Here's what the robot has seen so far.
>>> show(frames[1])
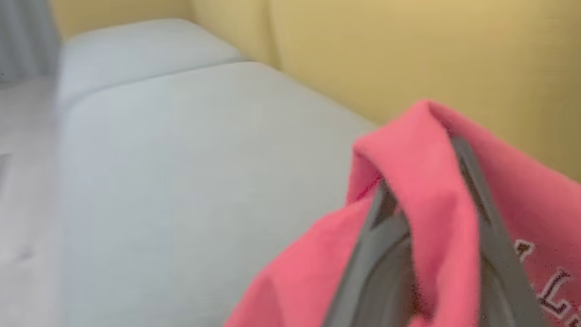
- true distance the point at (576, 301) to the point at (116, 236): 28in
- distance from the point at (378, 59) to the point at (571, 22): 18in
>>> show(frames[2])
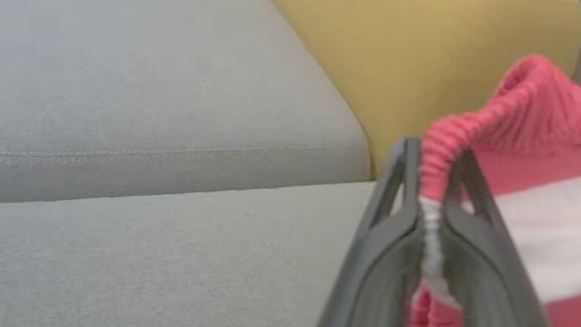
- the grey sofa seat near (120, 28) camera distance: 32in
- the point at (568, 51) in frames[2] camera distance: 29in
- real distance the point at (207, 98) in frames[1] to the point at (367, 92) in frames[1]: 15in
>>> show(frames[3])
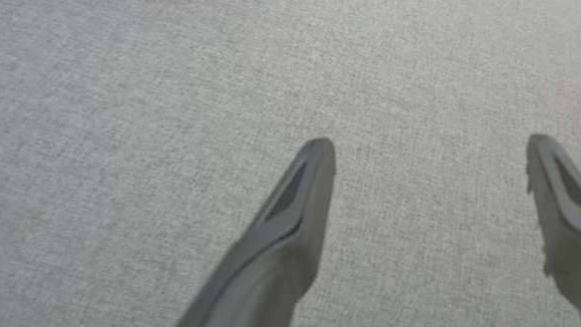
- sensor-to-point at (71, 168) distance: 8in
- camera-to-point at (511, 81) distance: 11in
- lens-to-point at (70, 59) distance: 9in
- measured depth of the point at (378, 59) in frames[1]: 38in
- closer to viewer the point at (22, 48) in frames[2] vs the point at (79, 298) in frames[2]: the point at (79, 298) in frames[2]
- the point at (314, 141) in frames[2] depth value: 30in
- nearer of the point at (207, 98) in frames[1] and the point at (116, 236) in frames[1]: the point at (116, 236) in frames[1]
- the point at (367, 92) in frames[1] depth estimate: 41in
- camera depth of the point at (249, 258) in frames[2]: 20in
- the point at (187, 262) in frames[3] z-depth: 8in
